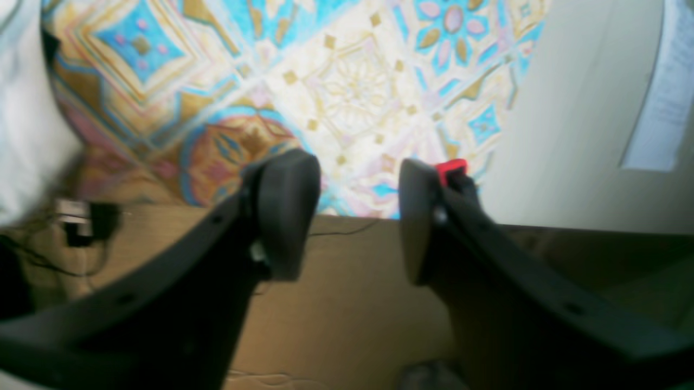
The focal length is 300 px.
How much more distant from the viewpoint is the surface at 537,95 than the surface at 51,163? The gap is 107 mm.
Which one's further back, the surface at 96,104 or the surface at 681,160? The more distant is the surface at 681,160.
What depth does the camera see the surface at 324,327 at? It's 1293 mm away.
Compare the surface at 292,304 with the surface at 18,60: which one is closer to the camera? I'd say the surface at 18,60.
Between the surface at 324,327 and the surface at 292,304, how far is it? 215 mm or so.
